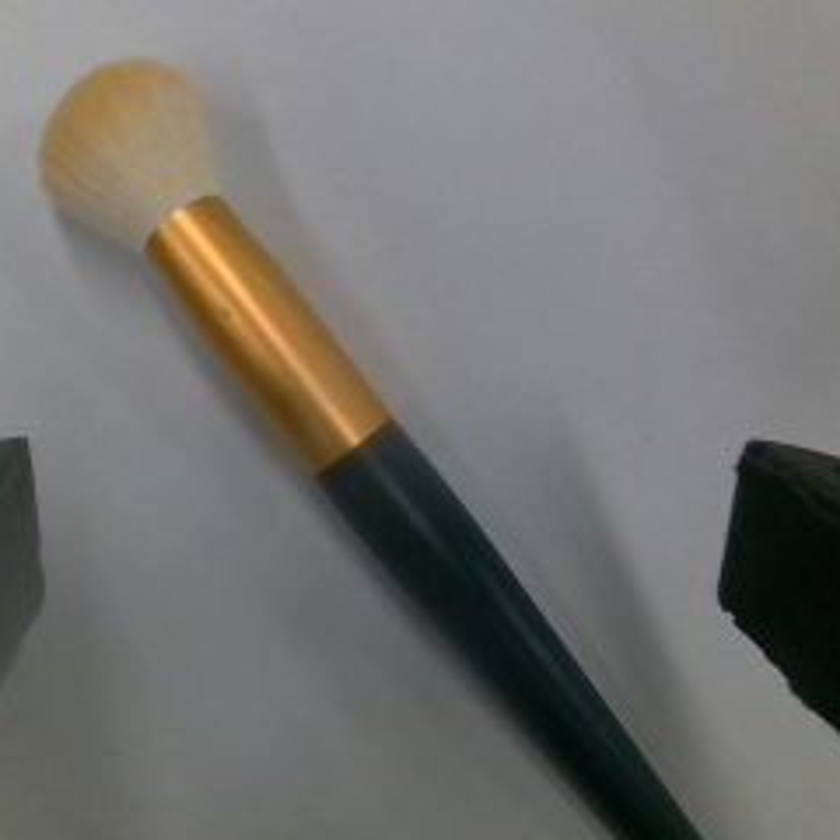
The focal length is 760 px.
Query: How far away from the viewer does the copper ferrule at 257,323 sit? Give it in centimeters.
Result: About 12 centimeters from the camera.
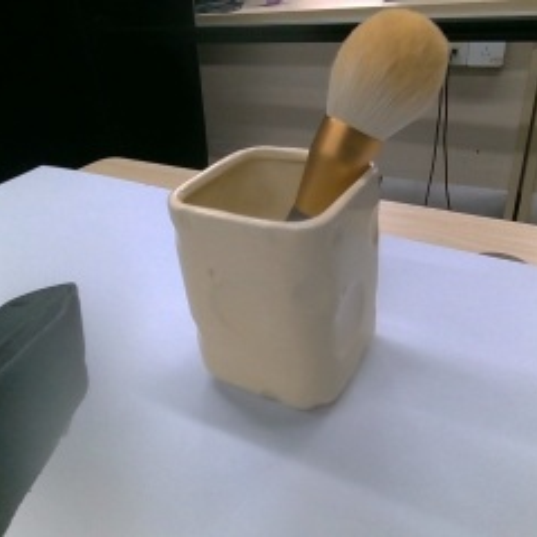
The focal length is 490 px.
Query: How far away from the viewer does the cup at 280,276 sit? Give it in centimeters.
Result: About 20 centimeters from the camera.
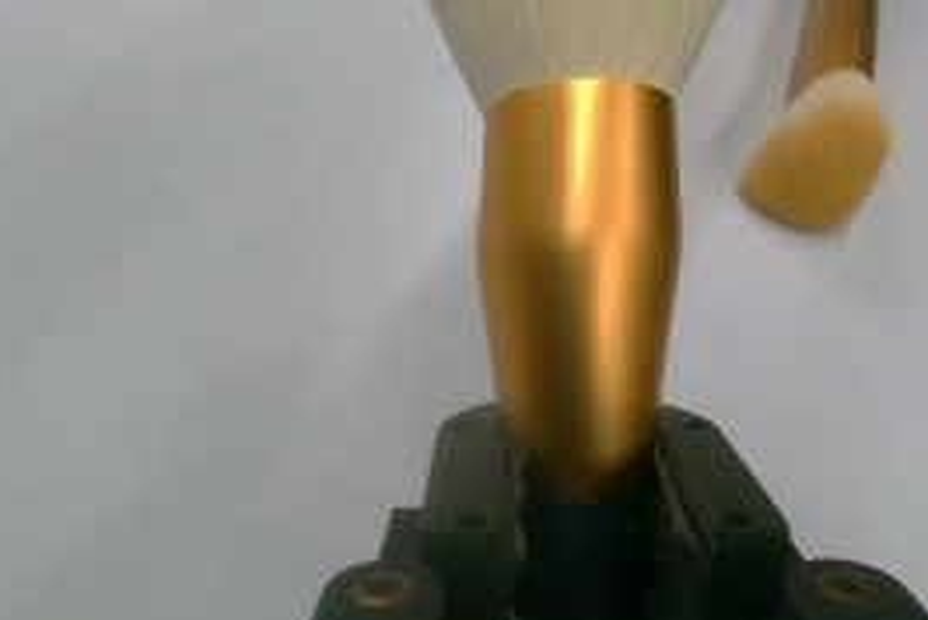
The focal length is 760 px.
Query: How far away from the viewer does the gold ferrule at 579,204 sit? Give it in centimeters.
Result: About 7 centimeters from the camera.
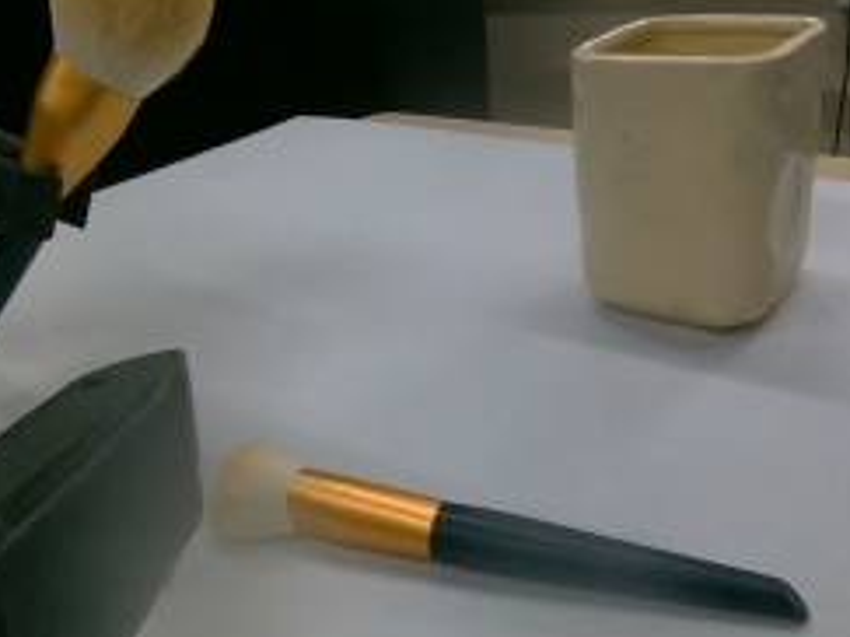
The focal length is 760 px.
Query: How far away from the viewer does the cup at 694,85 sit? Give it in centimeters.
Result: About 26 centimeters from the camera.
